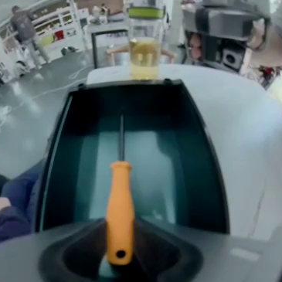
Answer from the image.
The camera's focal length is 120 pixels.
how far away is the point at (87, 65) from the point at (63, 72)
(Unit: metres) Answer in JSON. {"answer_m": 0.46}
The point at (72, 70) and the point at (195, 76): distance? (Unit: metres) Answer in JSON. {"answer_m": 2.16}
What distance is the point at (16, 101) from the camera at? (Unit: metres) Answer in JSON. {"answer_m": 1.36}
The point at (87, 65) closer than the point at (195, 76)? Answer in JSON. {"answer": false}
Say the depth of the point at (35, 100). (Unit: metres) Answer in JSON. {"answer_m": 1.32}
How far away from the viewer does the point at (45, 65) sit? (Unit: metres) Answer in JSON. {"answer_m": 1.99}
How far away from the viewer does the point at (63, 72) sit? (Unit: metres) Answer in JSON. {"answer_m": 1.69}
